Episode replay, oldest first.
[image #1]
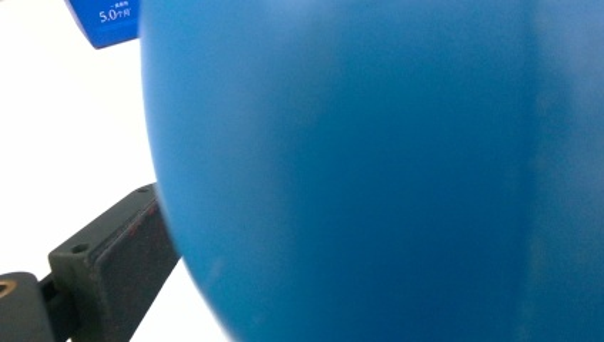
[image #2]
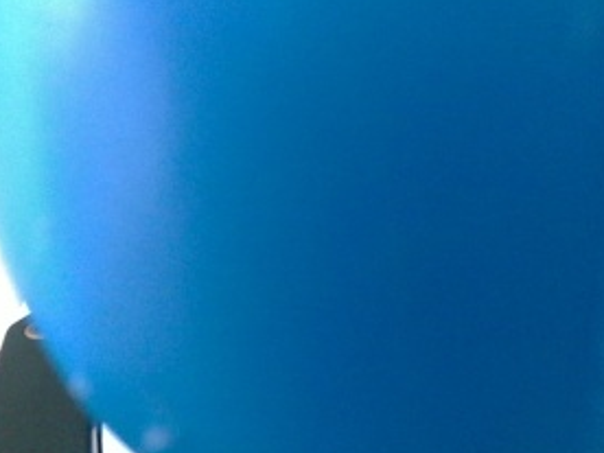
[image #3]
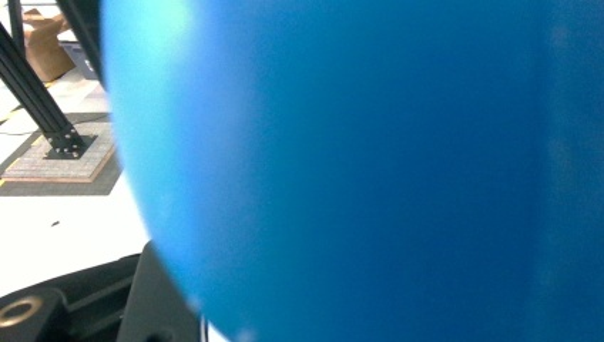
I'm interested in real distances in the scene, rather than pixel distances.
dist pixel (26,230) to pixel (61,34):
1395 mm
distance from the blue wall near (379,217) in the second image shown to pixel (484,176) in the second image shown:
10 mm
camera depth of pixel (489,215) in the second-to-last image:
44 mm
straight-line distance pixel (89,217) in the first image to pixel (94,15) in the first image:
248 mm
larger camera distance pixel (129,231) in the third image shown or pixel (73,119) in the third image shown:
Pixel (73,119) in the third image shown
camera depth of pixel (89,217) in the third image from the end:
200 mm
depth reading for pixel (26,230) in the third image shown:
1168 mm
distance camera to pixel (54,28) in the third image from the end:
388 mm
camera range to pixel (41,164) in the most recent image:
1418 mm
